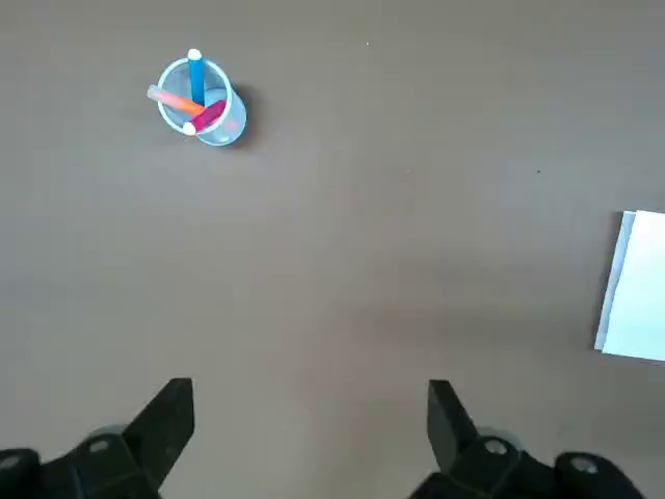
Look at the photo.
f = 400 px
1. how much further back is the spot at x=99, y=82 compared to the spot at x=462, y=439
473 mm farther.
2. From this vantage point, how far off is the spot at x=636, y=382?
606 mm, roughly.
3. How far from the camera would you say the spot at x=530, y=386 is?
Looks like 610 mm.
4. How far does the camera sit from the spot at x=360, y=373?
Approximately 614 mm.
5. Say the depth of the spot at x=241, y=253.
Somewhere near 599 mm.
6. How far back from the lens is the spot at x=398, y=228?
Roughly 590 mm from the viewpoint.
